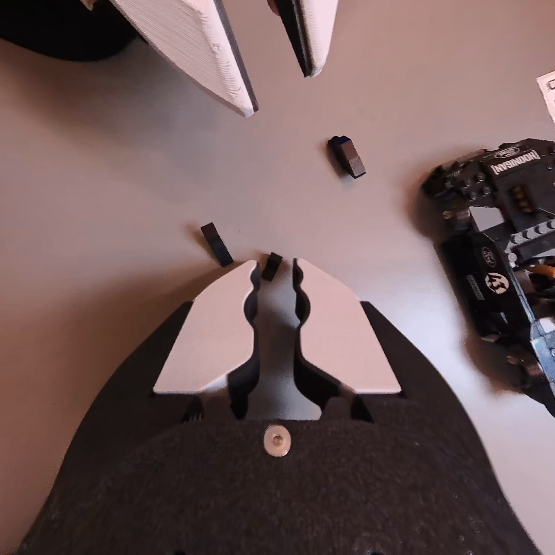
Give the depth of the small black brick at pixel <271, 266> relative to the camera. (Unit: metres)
~0.148m.
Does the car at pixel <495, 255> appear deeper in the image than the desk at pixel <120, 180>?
No.
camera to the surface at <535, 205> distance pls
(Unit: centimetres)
~12.4cm.
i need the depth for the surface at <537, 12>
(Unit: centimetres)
~17.1cm.
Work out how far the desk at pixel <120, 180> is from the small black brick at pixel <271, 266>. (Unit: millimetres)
~114mm.
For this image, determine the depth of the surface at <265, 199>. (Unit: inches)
~6.1in.
